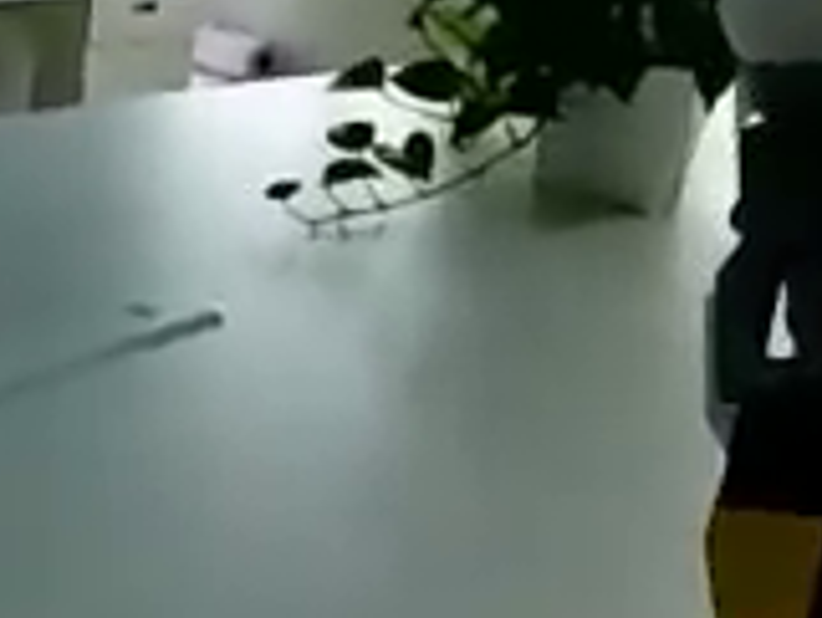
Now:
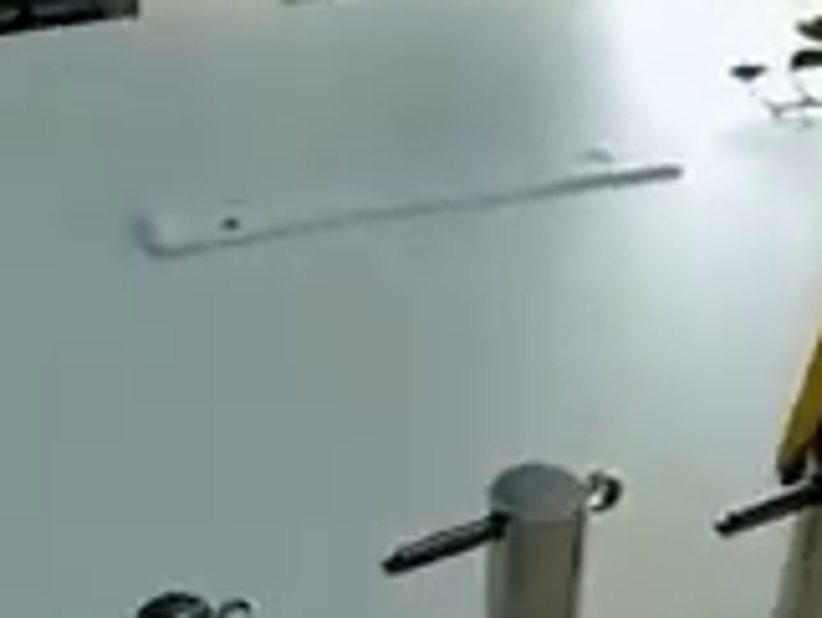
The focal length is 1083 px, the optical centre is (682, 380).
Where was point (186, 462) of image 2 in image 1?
out of view
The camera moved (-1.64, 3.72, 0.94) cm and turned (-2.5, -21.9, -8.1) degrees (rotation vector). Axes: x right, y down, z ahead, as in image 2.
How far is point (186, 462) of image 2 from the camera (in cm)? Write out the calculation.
Match in image 1: out of view, so can't triangulate
Depth by eye ~ 30.2 cm
